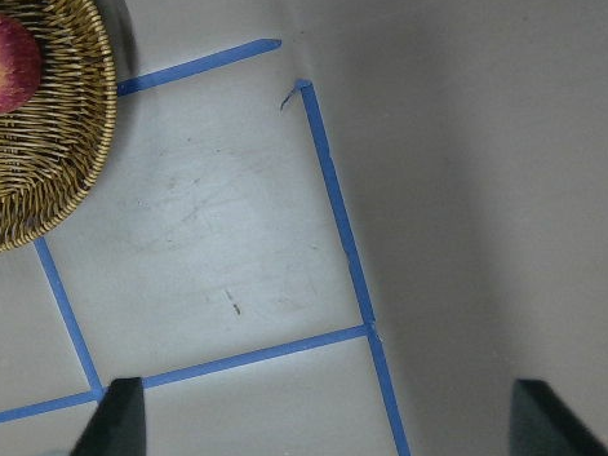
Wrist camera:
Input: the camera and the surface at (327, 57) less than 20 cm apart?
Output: no
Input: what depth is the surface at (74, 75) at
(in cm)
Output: About 42.2 cm.
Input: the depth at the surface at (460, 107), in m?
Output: It's 0.440 m away.
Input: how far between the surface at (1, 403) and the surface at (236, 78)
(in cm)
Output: Around 34.2 cm, point to point.
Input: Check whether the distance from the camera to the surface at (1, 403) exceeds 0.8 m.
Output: no
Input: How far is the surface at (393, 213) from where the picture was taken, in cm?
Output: The depth is 46.1 cm.
